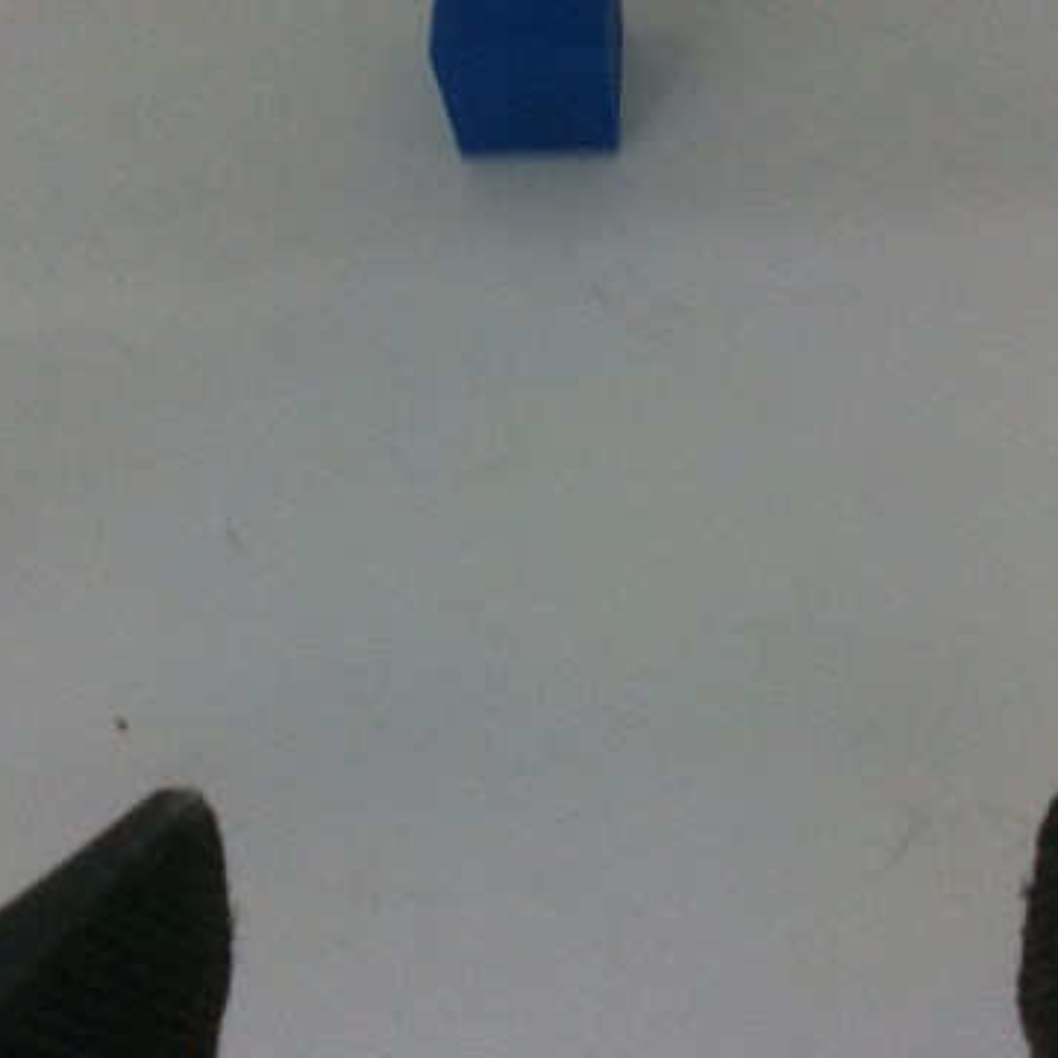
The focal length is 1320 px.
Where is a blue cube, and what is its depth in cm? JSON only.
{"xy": [530, 72], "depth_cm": 37.3}
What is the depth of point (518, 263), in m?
0.409
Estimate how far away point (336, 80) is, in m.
0.445
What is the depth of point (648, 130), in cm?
42.0
